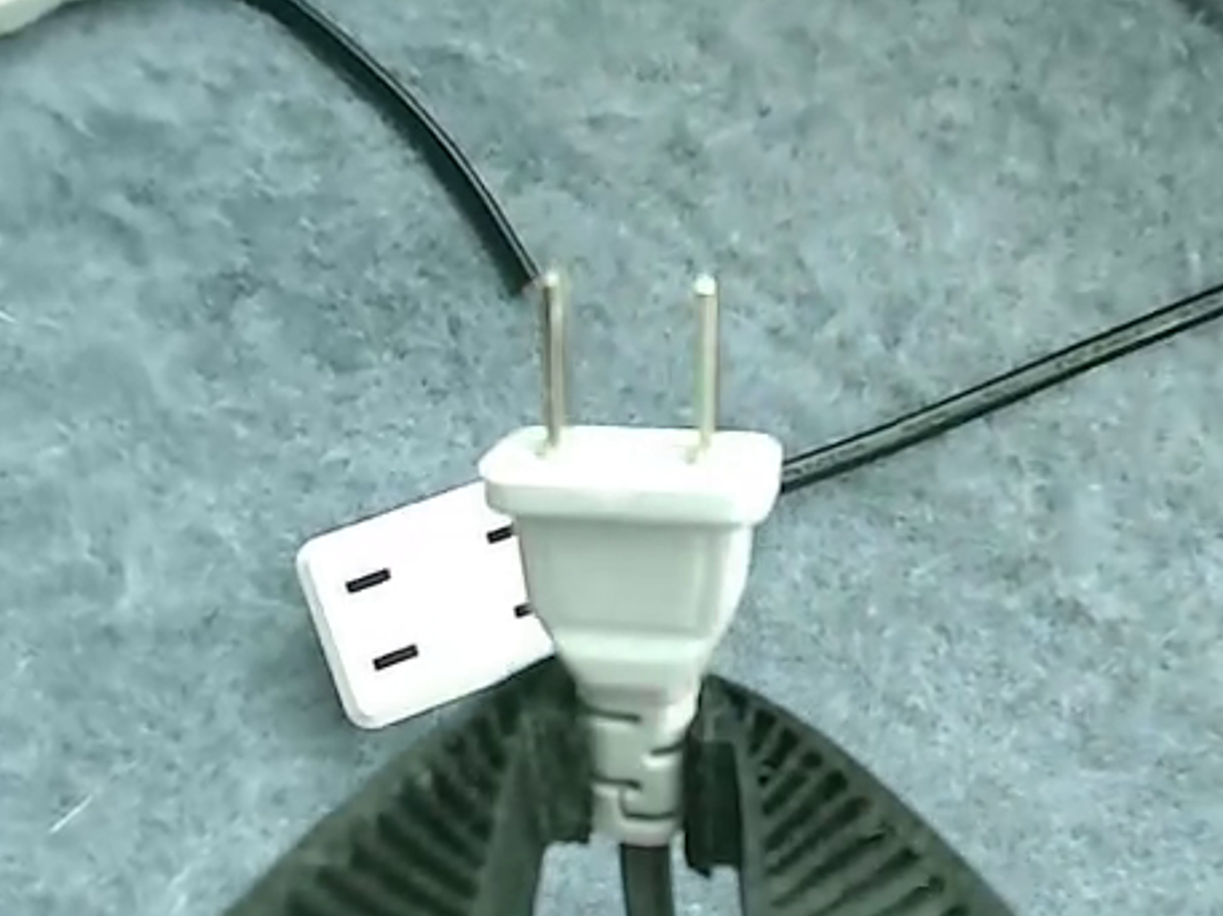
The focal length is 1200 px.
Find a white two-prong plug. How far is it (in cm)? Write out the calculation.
Position in the image: (638, 520)
Edge pixels: (497, 510), (746, 584)
Apparent span = √((746 - 497)² + (584 - 510)²) = 260 px
Real span ≈ 2.2 cm
Depth = focal length × real span / apparent span = 1200 × 2.2 / 260 = 10.2 cm
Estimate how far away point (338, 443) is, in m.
0.20
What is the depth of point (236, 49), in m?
0.21
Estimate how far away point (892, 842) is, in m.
0.10
